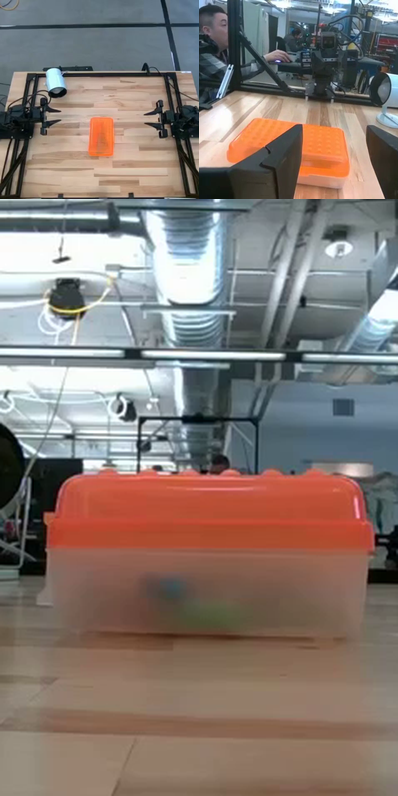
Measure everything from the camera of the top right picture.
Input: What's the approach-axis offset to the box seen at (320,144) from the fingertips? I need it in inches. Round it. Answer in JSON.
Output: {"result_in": 7}
